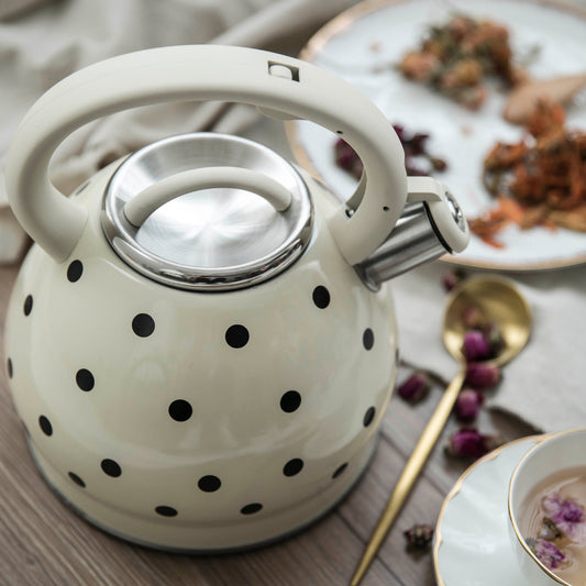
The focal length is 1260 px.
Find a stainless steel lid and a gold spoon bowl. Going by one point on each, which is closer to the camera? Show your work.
Stainless steel lid: pixel (208, 214), depth ≈ 65.1 cm
Gold spoon bowl: pixel (494, 310), depth ≈ 84.8 cm
Comparison: 65.1 < 84.8
Closer: stainless steel lid
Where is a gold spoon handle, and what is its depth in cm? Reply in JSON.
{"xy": [409, 474], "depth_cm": 76.2}
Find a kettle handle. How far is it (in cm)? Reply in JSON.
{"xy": [207, 85], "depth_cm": 57.2}
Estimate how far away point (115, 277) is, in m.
0.630
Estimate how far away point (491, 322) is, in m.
0.842
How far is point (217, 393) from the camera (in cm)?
63.0
